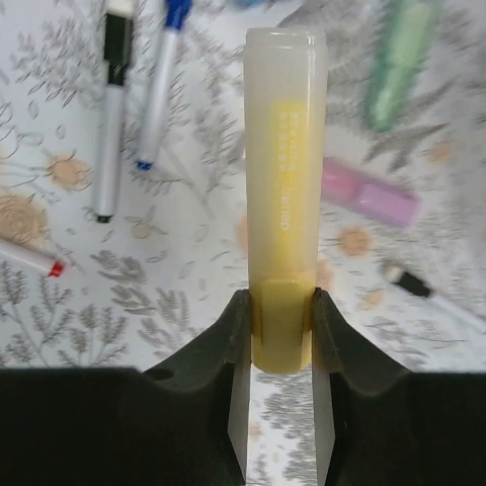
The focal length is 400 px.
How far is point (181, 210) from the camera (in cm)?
23.0
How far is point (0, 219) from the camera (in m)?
0.21
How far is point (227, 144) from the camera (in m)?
0.23
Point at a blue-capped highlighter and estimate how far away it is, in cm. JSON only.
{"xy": [156, 118], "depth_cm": 20.8}
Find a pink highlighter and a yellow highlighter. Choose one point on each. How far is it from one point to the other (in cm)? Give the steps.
Pink highlighter: at (346, 187), depth ≈ 23.8 cm
Yellow highlighter: at (286, 60), depth ≈ 10.9 cm
Offset across the image ≈ 3.9 cm
Depth offset = 23.8 - 10.9 = 12.9 cm
Total distance = sqrt(offset across the image^2 + depth offset^2) = sqrt(3.9^2 + 12.9^2) = 13.5 cm
